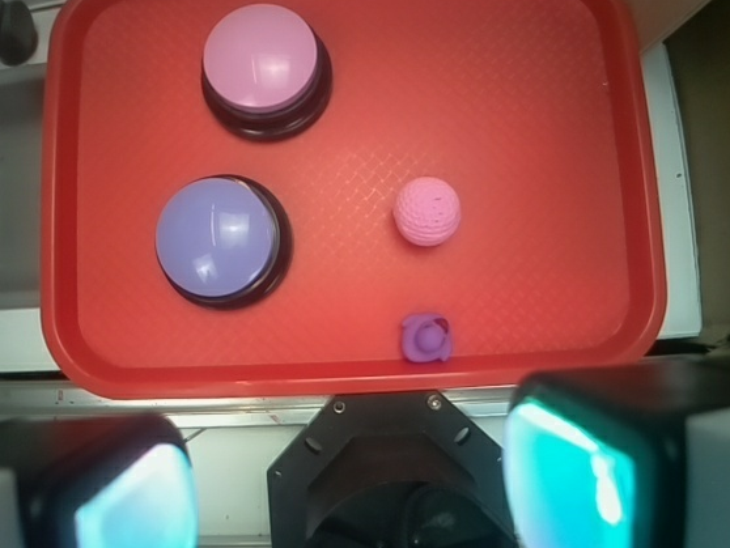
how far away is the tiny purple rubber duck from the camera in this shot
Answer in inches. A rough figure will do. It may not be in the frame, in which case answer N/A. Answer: Roughly 11 in from the viewpoint.
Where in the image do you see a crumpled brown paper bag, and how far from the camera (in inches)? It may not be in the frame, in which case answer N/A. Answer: N/A
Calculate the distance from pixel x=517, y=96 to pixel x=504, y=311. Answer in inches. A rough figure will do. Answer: It's about 6 in.
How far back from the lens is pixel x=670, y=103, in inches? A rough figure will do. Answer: Its depth is about 12 in.
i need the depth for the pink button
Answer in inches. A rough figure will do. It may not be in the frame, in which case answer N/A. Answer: Its depth is about 11 in.
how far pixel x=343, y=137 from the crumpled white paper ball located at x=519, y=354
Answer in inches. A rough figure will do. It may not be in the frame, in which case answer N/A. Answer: N/A
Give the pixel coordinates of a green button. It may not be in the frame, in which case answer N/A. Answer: N/A
